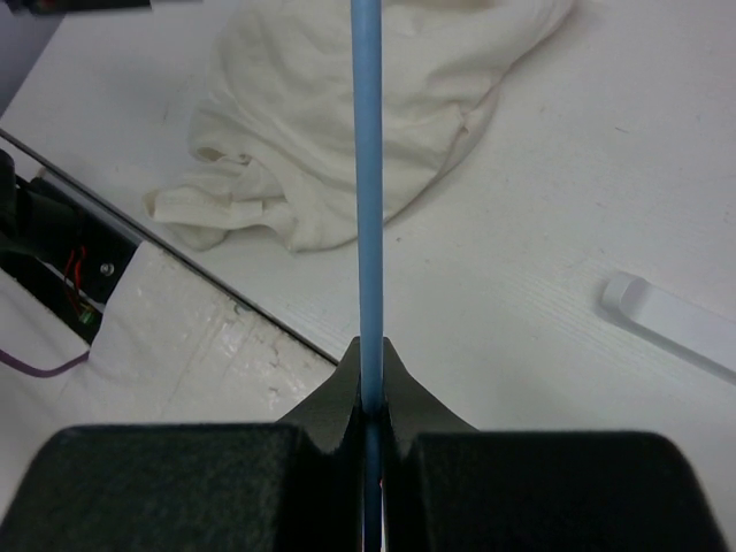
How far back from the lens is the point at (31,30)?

61.4 cm.

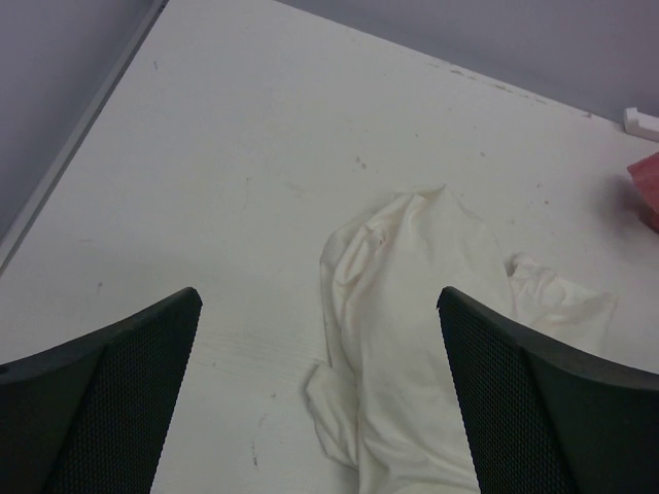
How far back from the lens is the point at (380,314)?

36.0 cm.

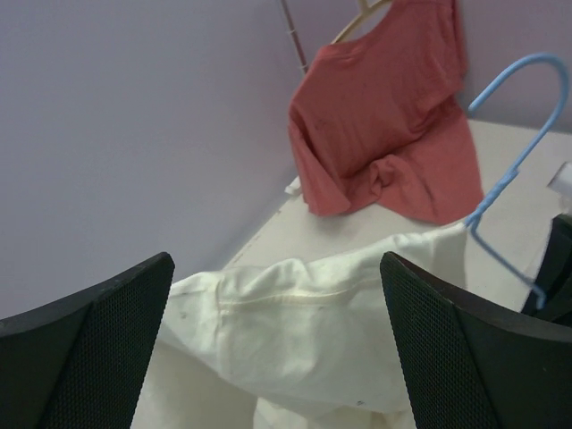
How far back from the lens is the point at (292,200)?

89.7 cm.

